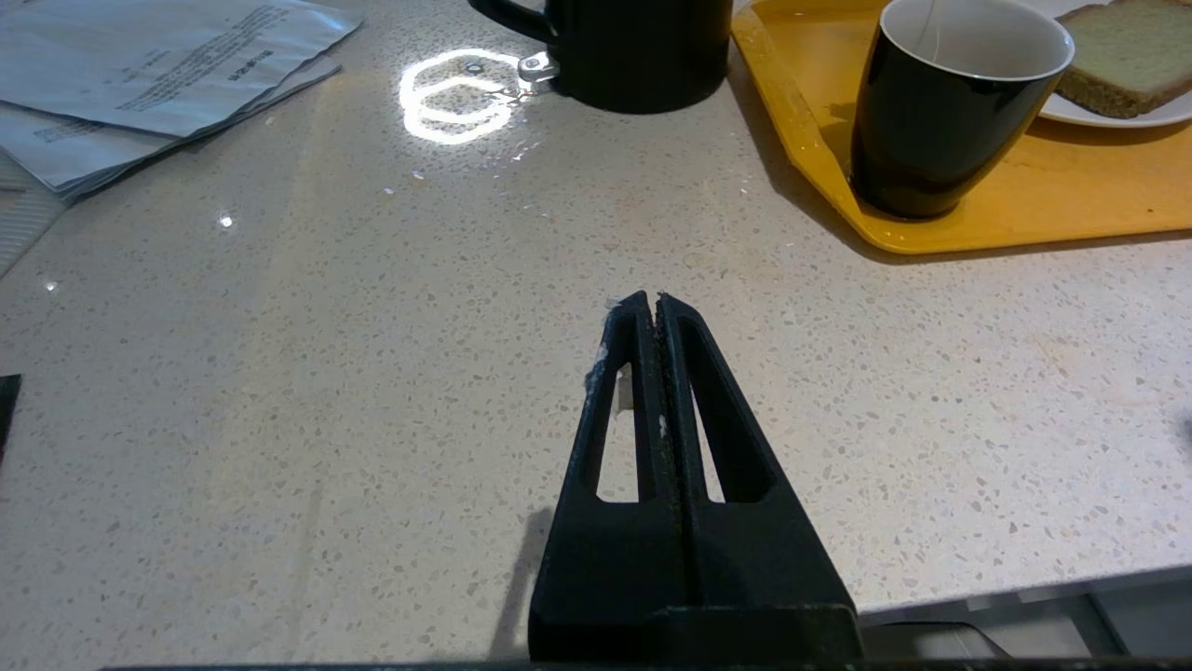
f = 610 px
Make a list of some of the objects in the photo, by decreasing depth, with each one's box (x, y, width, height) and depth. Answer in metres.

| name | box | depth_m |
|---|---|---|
| yellow tray | [732, 0, 460, 254] | 0.465 |
| bread slice | [1056, 0, 136, 118] | 0.420 |
| black cup | [469, 0, 263, 114] | 0.397 |
| black cup | [851, 0, 224, 218] | 0.283 |

